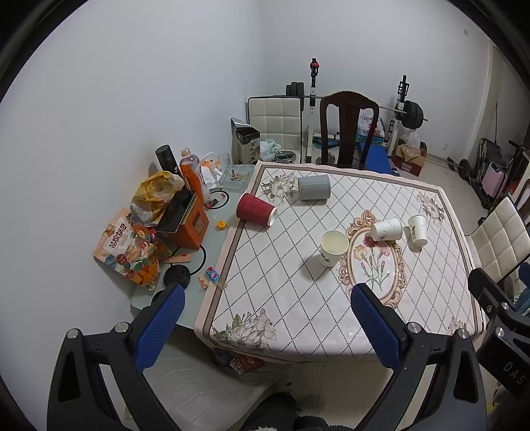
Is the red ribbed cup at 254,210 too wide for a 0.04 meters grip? Yes.
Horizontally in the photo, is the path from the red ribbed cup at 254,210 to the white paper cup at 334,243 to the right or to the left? Right.
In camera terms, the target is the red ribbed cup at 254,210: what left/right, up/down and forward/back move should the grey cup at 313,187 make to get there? 0.193 meters left / 0.080 meters down / 0.046 meters back.
